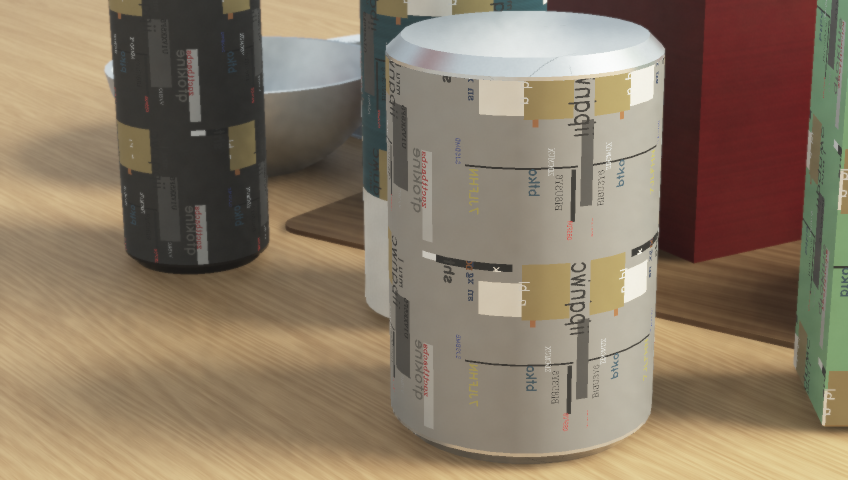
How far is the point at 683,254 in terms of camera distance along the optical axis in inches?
23.29

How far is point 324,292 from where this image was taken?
567 millimetres

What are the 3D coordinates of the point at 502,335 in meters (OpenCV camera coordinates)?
(0.020, 0.025, 0.422)

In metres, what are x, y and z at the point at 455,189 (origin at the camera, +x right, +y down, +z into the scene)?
(0.008, -0.013, 0.415)

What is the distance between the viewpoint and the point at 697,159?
576mm

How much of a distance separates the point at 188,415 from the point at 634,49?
0.541 feet

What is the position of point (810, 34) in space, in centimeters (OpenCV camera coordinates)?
(13.9, -7.4, 58.7)

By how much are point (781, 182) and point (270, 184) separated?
219 mm

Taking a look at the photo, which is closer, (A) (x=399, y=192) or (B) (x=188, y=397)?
(A) (x=399, y=192)

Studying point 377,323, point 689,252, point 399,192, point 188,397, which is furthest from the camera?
point 689,252

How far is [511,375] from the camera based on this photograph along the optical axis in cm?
42.5

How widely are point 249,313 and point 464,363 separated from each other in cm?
13.9

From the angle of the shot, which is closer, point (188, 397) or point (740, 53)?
point (188, 397)

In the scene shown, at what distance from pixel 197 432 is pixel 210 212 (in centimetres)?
13.5

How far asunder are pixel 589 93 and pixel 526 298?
0.055 metres

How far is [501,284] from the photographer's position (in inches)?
16.45

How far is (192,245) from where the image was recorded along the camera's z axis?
0.579m

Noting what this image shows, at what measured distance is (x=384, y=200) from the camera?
1.724 feet

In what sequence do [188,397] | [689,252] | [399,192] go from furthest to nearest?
[689,252] > [188,397] > [399,192]

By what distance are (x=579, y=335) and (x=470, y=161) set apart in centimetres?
5.4

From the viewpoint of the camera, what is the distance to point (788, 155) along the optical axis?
59.7 centimetres

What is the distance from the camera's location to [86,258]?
0.605 metres
